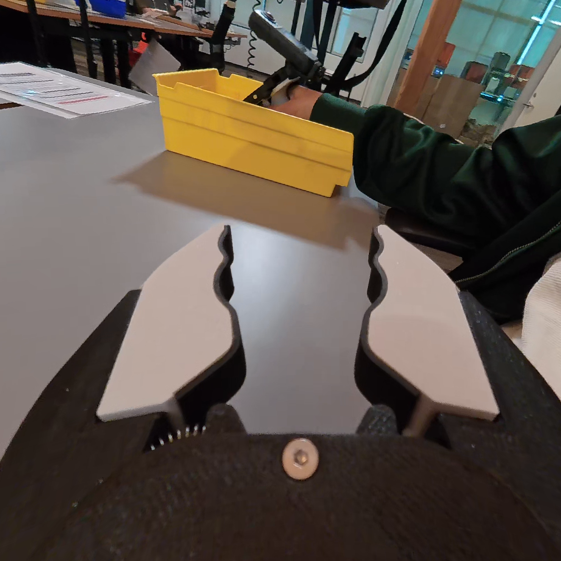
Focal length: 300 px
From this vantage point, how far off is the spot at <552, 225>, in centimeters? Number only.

28.5

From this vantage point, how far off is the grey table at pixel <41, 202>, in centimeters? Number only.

31.2

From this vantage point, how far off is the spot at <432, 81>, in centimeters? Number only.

345.0

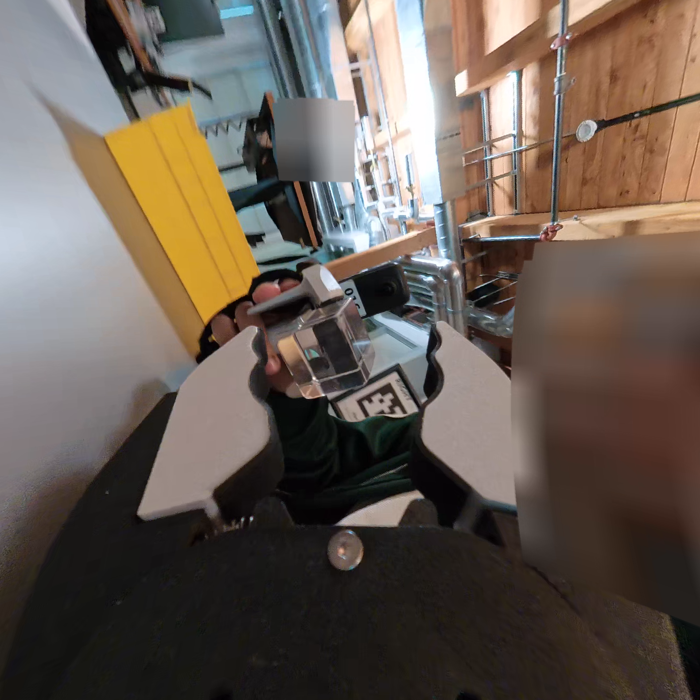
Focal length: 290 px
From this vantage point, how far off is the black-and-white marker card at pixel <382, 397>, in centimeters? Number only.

110.2

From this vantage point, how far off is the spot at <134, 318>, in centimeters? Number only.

21.5

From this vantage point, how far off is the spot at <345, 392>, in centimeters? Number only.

108.7

